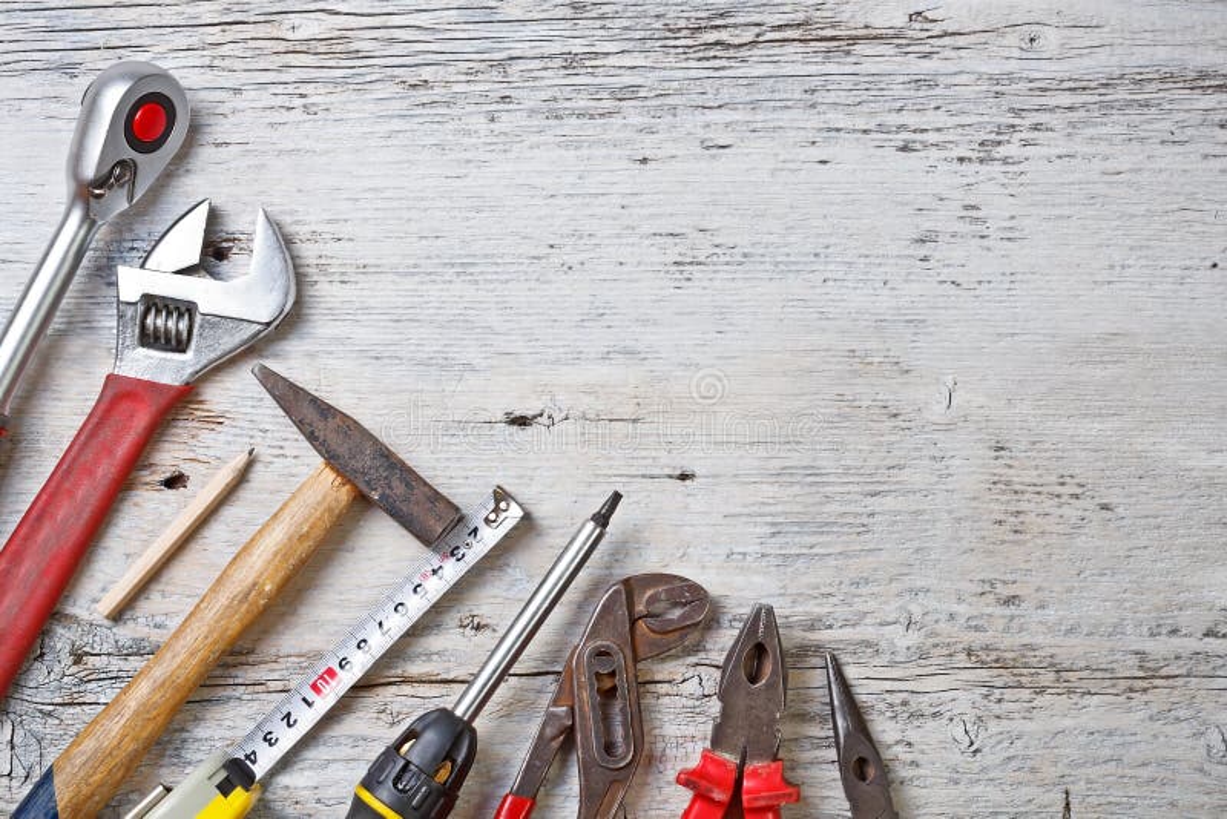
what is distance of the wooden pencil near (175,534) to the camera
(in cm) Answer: 71.5 centimeters
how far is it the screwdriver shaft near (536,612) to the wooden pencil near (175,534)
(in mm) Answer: 159 millimeters
